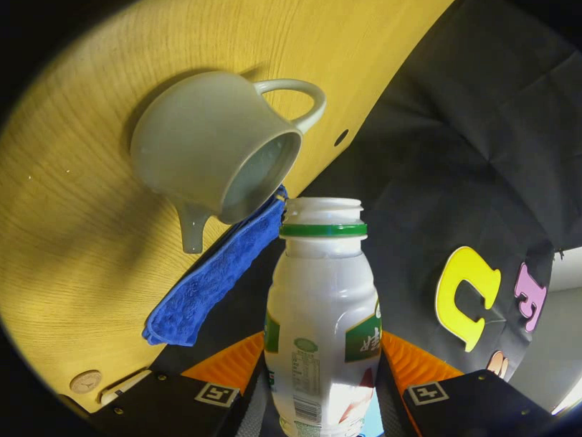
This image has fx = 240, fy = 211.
<question>Please report the distance between the lens and the bottle.</question>
<answer>2.9 in</answer>
<question>Between pixel column 294, row 341 and pixel column 472, row 300, how far is it?</question>
<answer>25.6 in</answer>
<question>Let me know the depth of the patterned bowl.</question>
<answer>not in frame</answer>
<question>how far is it pixel column 433, row 164 to pixel column 512, row 248</question>
<answer>18.7 in</answer>
